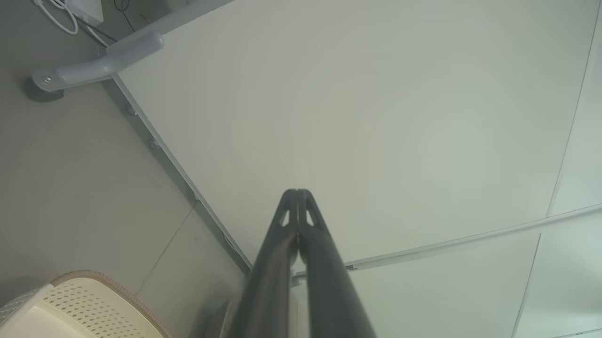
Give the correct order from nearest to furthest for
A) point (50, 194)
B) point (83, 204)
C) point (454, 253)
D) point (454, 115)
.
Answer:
point (50, 194), point (83, 204), point (454, 115), point (454, 253)

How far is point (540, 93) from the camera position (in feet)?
1.860

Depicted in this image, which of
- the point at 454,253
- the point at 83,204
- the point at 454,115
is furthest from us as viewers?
the point at 454,253

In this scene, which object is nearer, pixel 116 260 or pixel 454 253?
pixel 116 260

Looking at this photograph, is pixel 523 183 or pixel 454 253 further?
pixel 454 253

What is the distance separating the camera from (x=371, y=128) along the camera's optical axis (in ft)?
2.157

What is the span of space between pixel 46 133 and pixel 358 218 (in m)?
0.889

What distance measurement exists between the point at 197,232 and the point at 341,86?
708 mm

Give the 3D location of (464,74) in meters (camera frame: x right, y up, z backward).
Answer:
(0.409, 0.264, -0.564)

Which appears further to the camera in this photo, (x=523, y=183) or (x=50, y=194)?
(x=523, y=183)

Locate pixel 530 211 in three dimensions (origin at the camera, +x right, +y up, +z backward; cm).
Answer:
(80.8, -11.5, -77.8)

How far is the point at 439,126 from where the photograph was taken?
0.644 m

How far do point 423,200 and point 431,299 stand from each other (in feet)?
2.040

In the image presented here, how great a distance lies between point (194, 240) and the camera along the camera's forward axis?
0.822 metres

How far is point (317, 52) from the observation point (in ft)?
1.820

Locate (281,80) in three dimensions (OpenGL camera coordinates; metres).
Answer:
(-0.051, 0.255, -0.591)

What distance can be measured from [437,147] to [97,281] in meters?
0.849

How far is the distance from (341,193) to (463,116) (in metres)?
0.416

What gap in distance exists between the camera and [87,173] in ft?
1.728

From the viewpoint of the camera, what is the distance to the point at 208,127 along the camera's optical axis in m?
0.666

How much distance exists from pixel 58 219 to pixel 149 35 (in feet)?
1.513

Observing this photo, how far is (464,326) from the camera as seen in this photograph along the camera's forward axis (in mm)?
1214

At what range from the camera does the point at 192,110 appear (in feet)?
2.099
